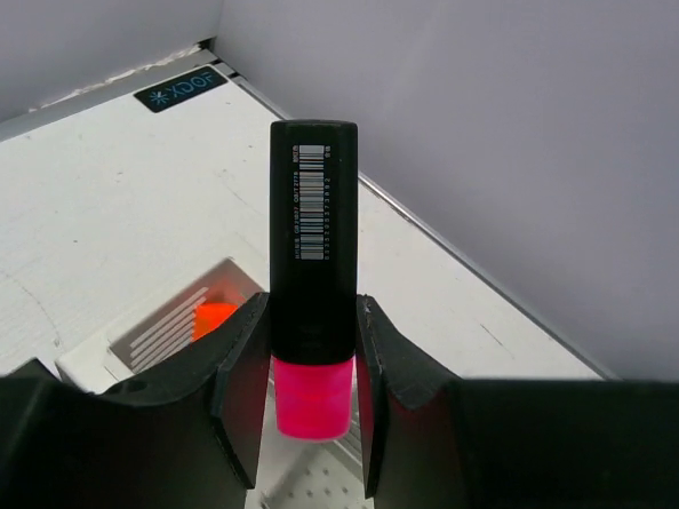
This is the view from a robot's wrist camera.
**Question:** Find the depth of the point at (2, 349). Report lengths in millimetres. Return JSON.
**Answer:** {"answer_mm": 288}

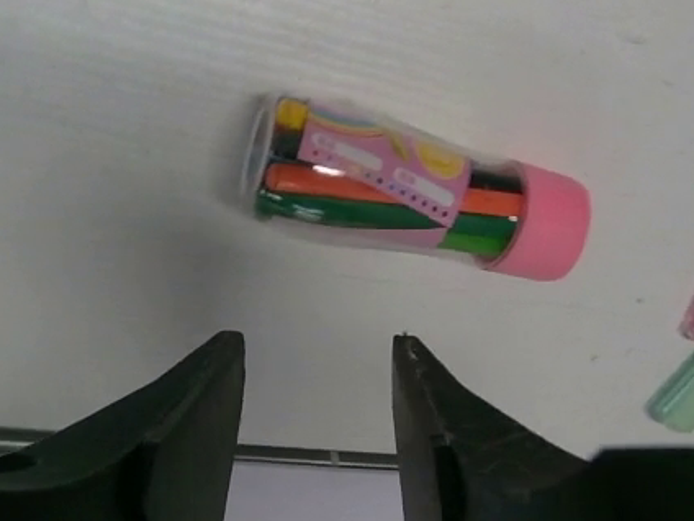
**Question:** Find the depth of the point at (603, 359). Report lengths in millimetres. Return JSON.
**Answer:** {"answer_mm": 315}

